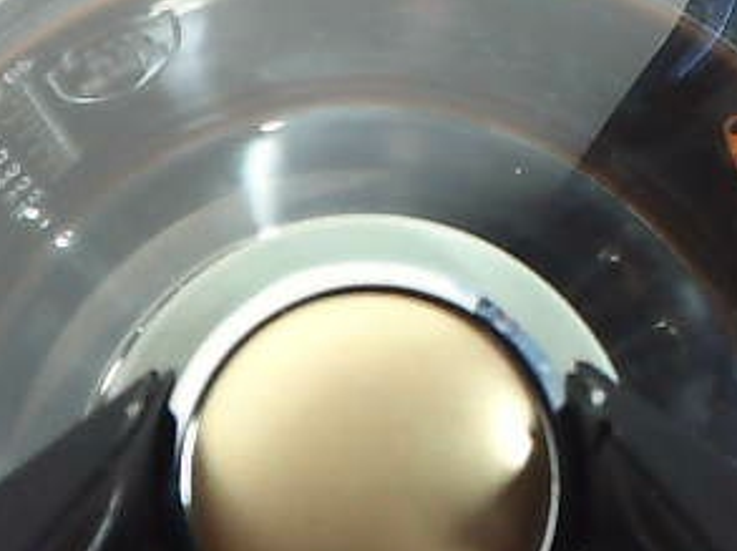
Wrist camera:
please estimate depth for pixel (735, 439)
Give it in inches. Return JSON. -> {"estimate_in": 8.5}
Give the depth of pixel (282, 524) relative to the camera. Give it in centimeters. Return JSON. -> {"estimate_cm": 14.1}
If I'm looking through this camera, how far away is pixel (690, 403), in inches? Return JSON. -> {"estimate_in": 8.7}
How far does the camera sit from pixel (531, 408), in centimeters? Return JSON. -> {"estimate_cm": 14.3}
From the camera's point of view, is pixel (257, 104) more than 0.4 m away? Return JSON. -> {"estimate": false}
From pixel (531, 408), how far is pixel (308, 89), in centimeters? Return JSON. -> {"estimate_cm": 10.3}
